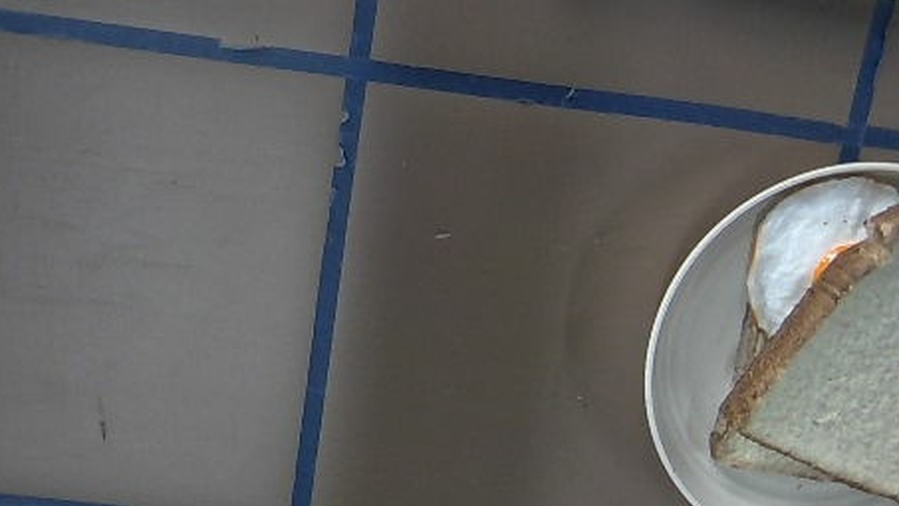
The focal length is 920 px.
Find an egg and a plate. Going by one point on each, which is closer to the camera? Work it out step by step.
Egg: at (814, 223), depth ≈ 42.6 cm
Plate: at (753, 505), depth ≈ 46.9 cm
Depths: 42.6 < 46.9
Closer: egg
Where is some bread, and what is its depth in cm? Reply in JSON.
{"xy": [854, 389], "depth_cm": 43.0}
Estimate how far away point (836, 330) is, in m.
0.41
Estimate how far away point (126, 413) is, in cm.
46.1
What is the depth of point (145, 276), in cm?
44.6
